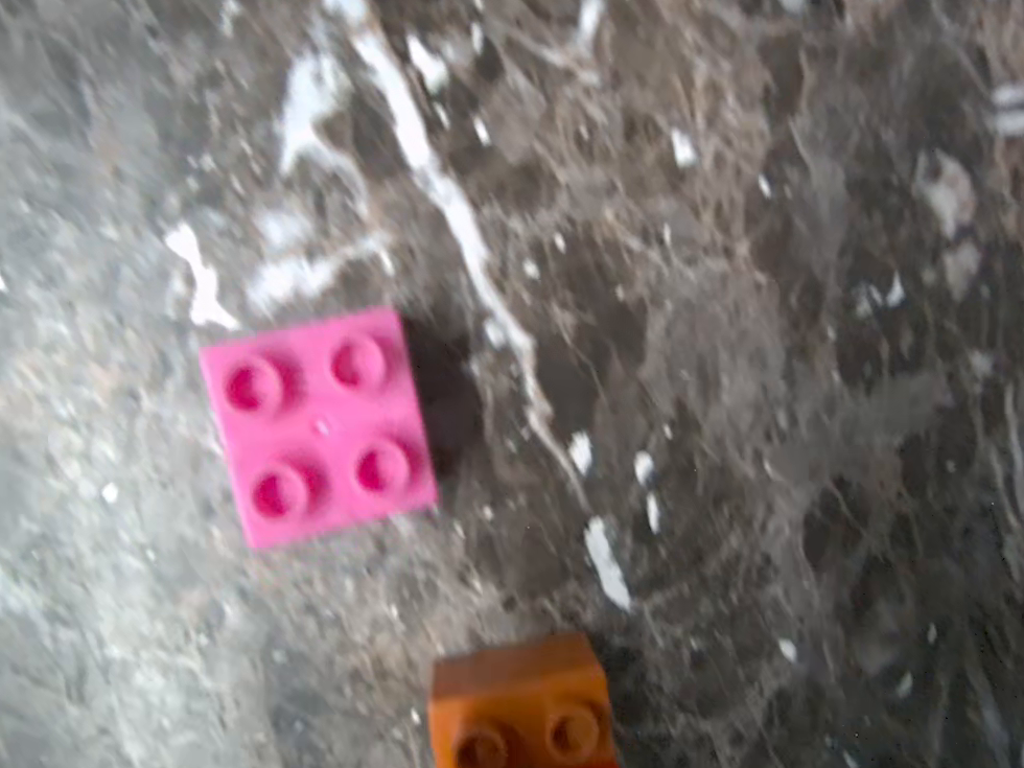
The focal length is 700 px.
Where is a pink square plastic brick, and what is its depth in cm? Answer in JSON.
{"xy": [313, 390], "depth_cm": 11.5}
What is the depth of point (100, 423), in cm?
12.8
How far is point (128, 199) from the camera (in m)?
0.126
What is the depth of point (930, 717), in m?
0.159
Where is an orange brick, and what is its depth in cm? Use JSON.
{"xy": [515, 699], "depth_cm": 12.2}
